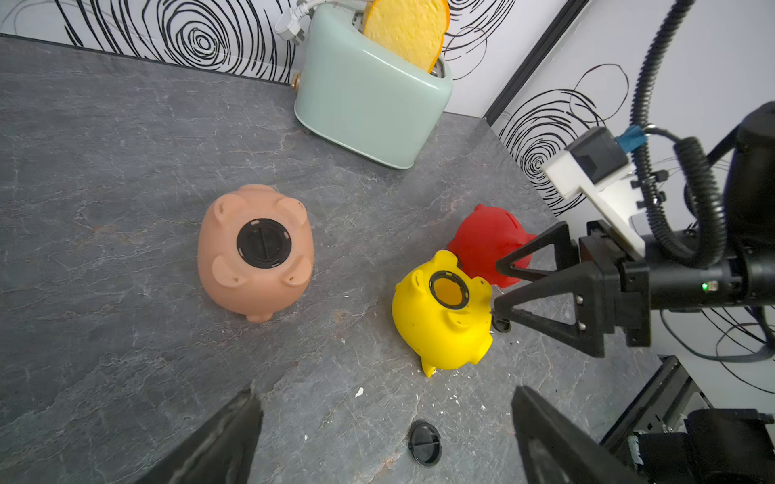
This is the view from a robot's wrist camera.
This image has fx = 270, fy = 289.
Query: How far apart sideways are the gripper tips and the black cap, and in what direction? Roughly is fine.
Result: Left by 11 centimeters.
Query: How much further along its pointing direction must the tool tip go to reach the level of the black cap? Roughly is fine.
Result: Roughly 15 centimeters.
